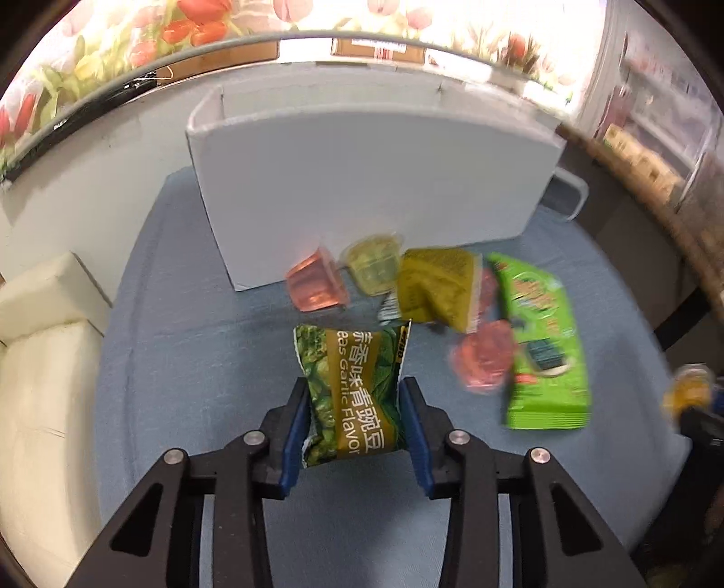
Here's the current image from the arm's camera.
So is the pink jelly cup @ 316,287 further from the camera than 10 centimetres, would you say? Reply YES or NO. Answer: YES
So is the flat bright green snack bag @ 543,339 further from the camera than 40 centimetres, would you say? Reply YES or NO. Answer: NO
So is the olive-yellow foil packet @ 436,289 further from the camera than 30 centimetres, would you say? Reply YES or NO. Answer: NO
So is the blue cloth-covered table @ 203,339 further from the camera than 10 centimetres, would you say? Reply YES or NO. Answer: YES
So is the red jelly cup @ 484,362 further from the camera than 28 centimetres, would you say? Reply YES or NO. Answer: NO
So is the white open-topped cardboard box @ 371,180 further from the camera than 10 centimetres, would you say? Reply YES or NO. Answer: YES
